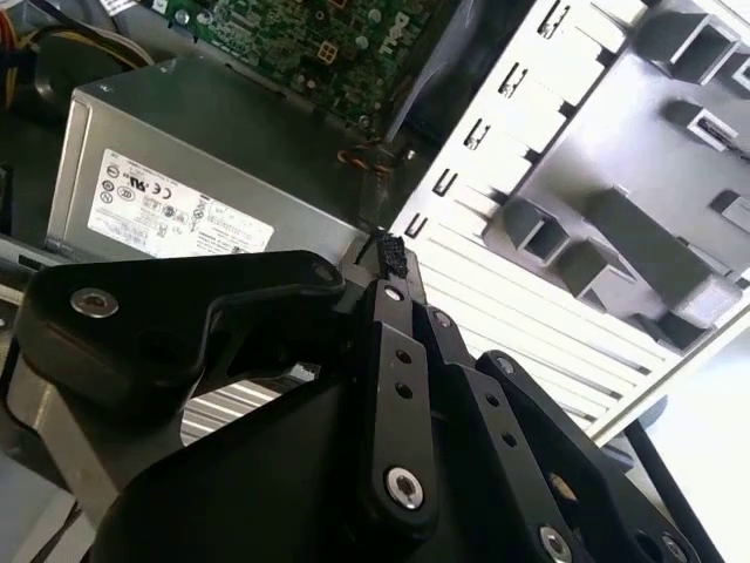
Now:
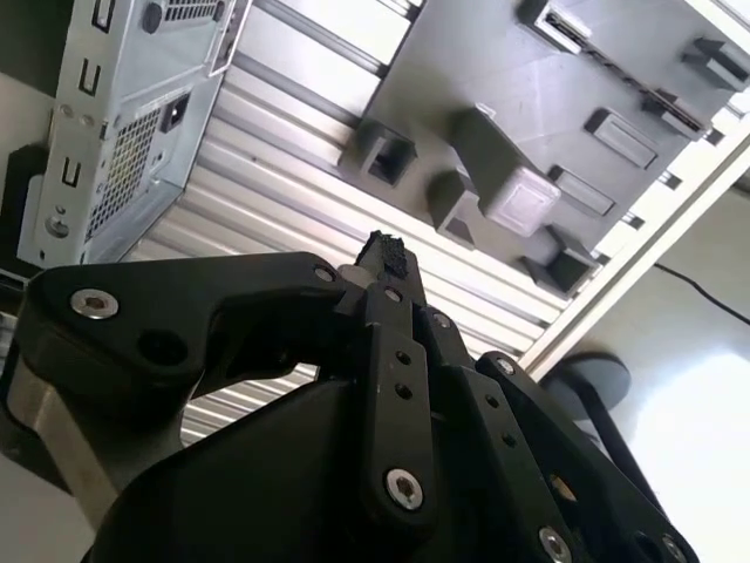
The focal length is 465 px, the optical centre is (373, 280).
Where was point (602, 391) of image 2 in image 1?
hidden
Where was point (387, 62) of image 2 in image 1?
[539, 150]
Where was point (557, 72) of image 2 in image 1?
[692, 160]
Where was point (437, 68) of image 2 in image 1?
[585, 156]
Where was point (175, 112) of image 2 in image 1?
hidden
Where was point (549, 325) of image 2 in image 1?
[649, 372]
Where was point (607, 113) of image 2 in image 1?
[735, 195]
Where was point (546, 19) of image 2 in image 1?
[698, 123]
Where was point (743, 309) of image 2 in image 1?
out of view
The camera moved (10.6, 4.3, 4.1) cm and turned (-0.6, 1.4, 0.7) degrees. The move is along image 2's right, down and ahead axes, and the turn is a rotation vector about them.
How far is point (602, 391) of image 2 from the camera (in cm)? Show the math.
Match in image 1: hidden, so can't triangulate
Depth: about 158.2 cm
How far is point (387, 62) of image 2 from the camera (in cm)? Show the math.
Match in image 1: (539, 150)
Lens distortion: small
Without the rotation = (539, 150) rotated by (0.6, -1.4, -0.7) degrees = (525, 144)
Shift in x = 525 - 387 = 138 px
Pixels from centre = 525 - 373 = 152 px
Depth = (focal length * move right - pixels from centre * move ahead) / shift = (465 * 10.6 - 152 * 4.1) / 138 = (4929 - 623.2) / 138 = 4305.8 / 138 = 31.2 cm
